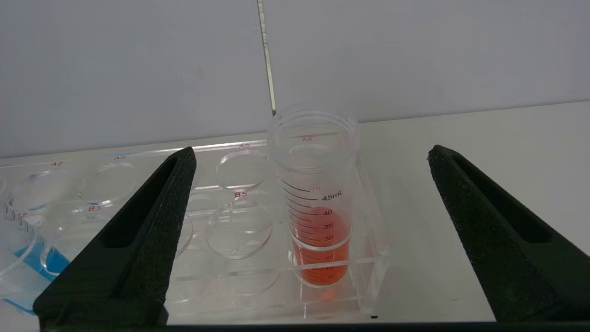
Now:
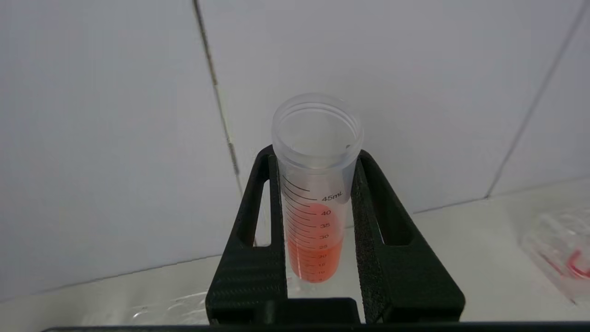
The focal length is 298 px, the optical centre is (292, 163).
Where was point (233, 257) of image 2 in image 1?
on the gripper
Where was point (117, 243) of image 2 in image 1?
[46, 87]
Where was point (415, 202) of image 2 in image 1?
[539, 76]
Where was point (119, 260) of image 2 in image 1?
[58, 125]
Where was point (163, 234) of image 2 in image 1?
[117, 77]
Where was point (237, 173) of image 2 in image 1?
out of view
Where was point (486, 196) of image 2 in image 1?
out of view
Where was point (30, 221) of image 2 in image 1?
out of view
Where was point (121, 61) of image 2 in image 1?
out of view
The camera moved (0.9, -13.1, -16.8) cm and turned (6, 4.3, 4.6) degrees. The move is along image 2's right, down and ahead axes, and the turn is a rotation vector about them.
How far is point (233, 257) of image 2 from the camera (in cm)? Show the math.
In image 1: it moves with the camera, so can't triangulate
Depth by eye ≈ 7.7 cm
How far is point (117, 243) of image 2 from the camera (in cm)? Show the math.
In image 1: (46, 87)
Lens distortion: small
Without the rotation = (46, 87) rotated by (-6, -4.3, -4.6) degrees = (6, 137)
Shift in x = 6 - 117 = -111 px
Pixels from centre = 6 - 292 = -286 px
Depth = (focal length × move right - pixels from centre × move ahead) / shift = (298 × 0.9 - (-286) × (-16.8)) / (-111) = (268.2 - 4804.8) / (-111) = -4536.6 / (-111) = 40.9 cm
